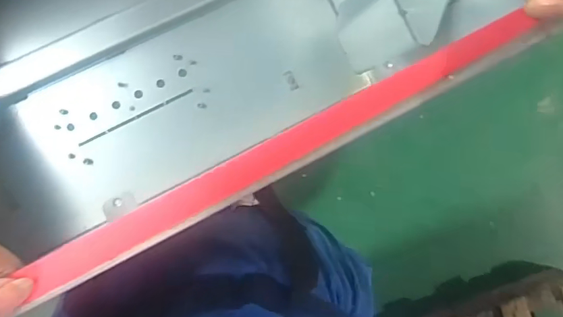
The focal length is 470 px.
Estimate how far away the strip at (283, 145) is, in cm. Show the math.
Opposite edges: (36, 283), (538, 22)
Physical span ~ 27.9 cm
Span in pixels = sqrt((538 - 36)**2 + (283 - 22)**2) = 566 px
Depth = focal length * physical span / span in pixels = 470 * 27.9 / 566 = 23.2 cm
